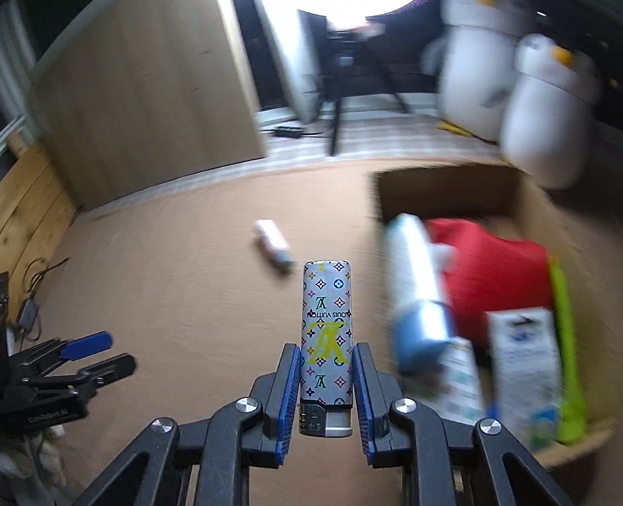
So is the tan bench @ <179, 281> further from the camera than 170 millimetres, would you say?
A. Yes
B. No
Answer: A
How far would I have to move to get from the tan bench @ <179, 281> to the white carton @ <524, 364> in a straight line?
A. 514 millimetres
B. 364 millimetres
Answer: B
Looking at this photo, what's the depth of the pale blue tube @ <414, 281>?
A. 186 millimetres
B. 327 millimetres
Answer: A
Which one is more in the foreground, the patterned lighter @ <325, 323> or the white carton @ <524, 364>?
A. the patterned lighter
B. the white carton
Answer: A
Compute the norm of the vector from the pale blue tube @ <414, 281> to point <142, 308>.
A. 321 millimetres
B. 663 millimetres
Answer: A
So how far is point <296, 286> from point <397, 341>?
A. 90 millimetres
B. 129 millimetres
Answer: B
